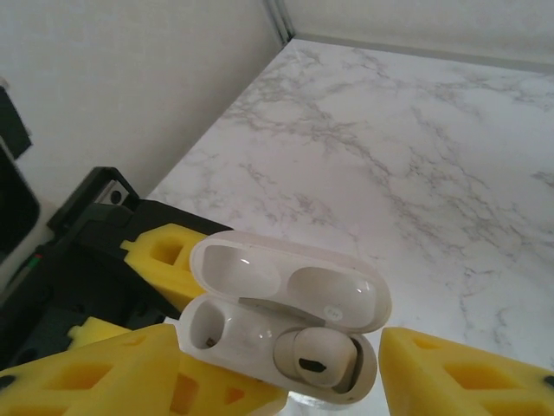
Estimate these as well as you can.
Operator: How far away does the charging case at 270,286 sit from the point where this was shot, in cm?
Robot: Approximately 10.2 cm.
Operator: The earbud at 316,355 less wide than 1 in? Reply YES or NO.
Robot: YES.
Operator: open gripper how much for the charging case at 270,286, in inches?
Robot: Approximately 2.0 in.
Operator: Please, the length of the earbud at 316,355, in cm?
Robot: Approximately 2.2 cm.
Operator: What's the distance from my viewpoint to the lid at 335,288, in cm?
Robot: Approximately 9.7 cm.
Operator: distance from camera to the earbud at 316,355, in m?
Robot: Approximately 0.088 m.
